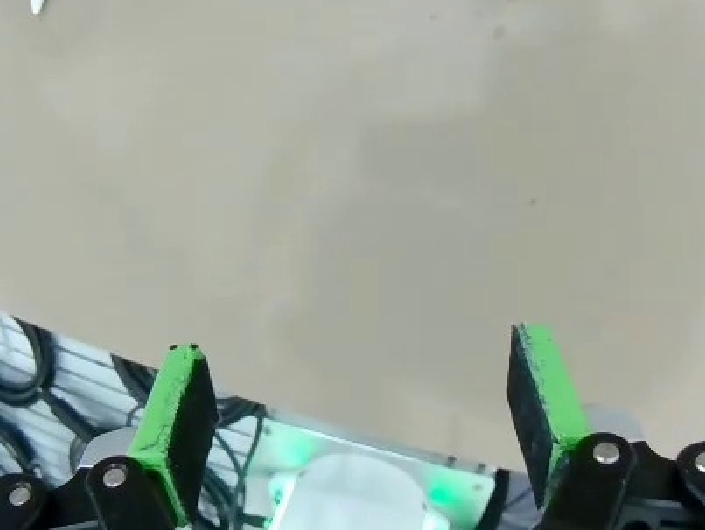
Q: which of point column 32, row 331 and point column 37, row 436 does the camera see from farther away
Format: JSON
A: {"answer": "point column 37, row 436"}
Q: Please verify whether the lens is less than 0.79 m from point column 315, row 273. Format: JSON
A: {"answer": true}
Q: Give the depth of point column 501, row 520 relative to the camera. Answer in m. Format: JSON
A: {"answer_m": 0.631}
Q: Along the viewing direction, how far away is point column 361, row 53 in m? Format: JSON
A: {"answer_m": 0.308}
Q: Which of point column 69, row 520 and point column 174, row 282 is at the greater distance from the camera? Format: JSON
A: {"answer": "point column 174, row 282"}
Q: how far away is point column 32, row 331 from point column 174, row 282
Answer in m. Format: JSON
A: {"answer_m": 0.335}
